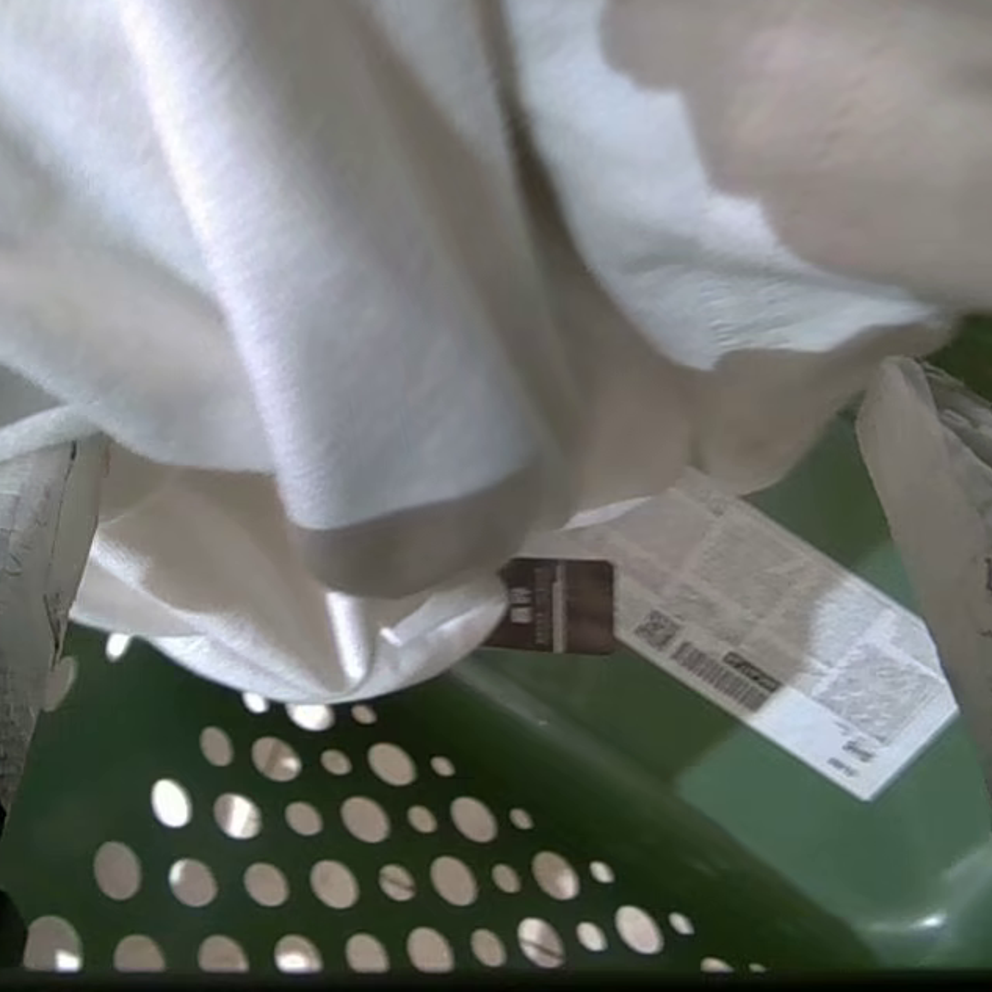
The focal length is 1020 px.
If you had to point to where the green perforated laundry basket at (337, 867) is, would you point right or left of centre? Answer: left
Is it true that the green perforated laundry basket at (337, 867) is anywhere but the right half of the image? Answer: yes
